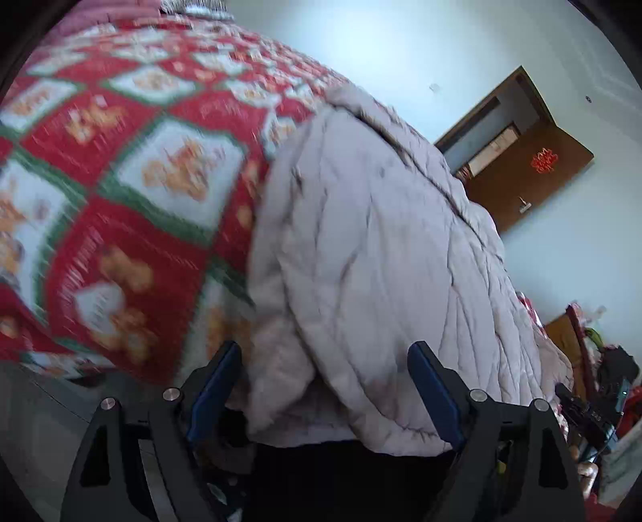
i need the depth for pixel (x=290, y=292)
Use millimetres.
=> 103 millimetres.
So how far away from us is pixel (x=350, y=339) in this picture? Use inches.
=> 4.2 inches.
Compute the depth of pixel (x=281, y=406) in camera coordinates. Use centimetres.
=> 8.6 centimetres.
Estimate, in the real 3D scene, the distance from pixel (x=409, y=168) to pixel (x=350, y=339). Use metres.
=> 0.249 metres.
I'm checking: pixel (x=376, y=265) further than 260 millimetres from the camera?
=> No.
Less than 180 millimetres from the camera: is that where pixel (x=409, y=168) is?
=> No.
